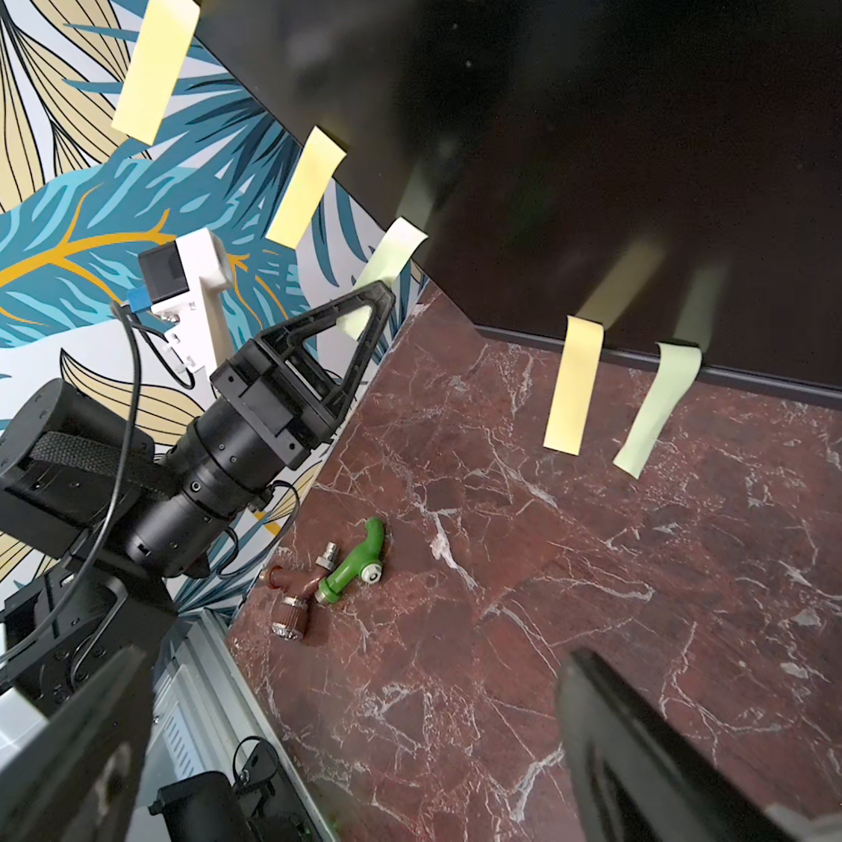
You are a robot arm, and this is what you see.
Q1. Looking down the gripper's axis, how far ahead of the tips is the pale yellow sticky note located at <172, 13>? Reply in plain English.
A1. Approx. 19 centimeters.

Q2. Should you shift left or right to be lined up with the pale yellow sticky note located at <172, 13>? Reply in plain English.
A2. That's left.

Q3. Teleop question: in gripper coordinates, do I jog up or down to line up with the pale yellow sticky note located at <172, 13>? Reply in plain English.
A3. You'd move up.

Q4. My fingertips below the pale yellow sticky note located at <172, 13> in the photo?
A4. Yes.

